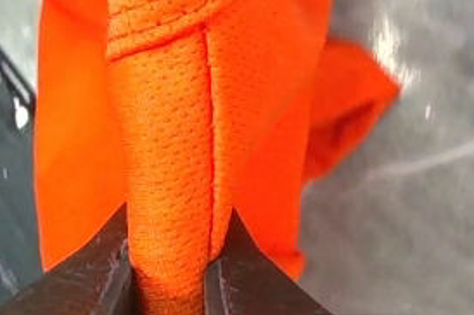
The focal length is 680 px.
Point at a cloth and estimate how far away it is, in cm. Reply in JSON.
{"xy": [196, 92], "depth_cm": 9.8}
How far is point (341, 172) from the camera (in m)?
0.33
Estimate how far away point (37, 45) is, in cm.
38.4
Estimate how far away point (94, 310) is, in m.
0.08
